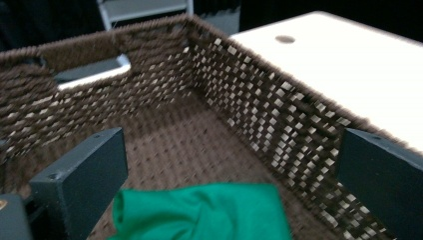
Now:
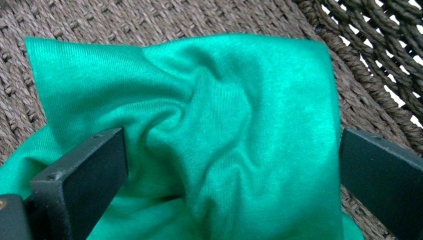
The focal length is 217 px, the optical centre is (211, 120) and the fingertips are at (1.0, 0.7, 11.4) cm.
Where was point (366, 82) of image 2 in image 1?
[310, 208]
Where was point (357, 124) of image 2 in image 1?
[310, 239]
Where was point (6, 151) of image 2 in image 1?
out of view
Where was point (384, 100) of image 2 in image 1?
[324, 221]
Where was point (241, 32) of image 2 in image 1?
[226, 181]
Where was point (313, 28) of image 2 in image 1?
[271, 174]
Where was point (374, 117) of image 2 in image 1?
[321, 234]
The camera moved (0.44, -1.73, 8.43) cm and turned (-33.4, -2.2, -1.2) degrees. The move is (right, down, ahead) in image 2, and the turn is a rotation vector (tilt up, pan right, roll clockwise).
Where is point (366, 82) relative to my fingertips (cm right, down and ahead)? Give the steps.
Match in image 1: (310, 208)
Lens distortion: small
Without the rotation = (310, 208) rotated by (33.4, 2.2, 1.2) degrees = (314, 79)
Parallax in x = 314 − 366 = -52 px
Pixels from centre = 314 − 211 = 103 px
Depth = (focal length × move right − pixels from centre × move ahead) ÷ parallax = (217 × 0.44 − 103 × 8.43) ÷ (-52) = (95.48 − 868.29) ÷ (-52) = -772.81 ÷ (-52) = 14.9 cm
Right of the camera = (x − centre x) × depth ÷ focal length = (366 − 211) × 14.9 ÷ 217 = 10.6 cm
Down from the camera = (y − centre y) × depth ÷ focal length = (82 − 120) × 14.9 ÷ 217 = -2.6 cm
Offset = (right, down, depth) − fingertips = (10.6, -2.6, 14.9) − (1.0, 0.7, 11.4) = (9.6, -3.3, 3.5) cm
Is that point where the fingertips would close? no
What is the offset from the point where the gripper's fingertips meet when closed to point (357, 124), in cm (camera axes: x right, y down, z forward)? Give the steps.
Match in image 1: (310, 239)
Lens distortion: small
Without the rotation = (310, 239) rotated by (33.4, 2.2, 1.2) degrees = (306, 105)
Parallax in x = 306 − 357 = -51 px
Pixels from centre = 306 − 211 = 95 px
Depth = (focal length × move right − pixels from centre × move ahead) ÷ parallax = (217 × 0.44 − 95 × 8.43) ÷ (-51) = (95.48 − 800.85) ÷ (-51) = -705.37 ÷ (-51) = 13.8 cm
Right of the camera = (x − centre x) × depth ÷ focal length = (357 − 211) × 13.8 ÷ 217 = 9.3 cm
Down from the camera = (y − centre y) × depth ÷ focal length = (124 − 120) × 13.8 ÷ 217 = 0.3 cm
Offset = (right, down, depth) − fingertips = (9.3, 0.3, 13.8) − (1.0, 0.7, 11.4) = (8.3, -0.4, 2.4) cm
Is that point where the fingertips would close? no
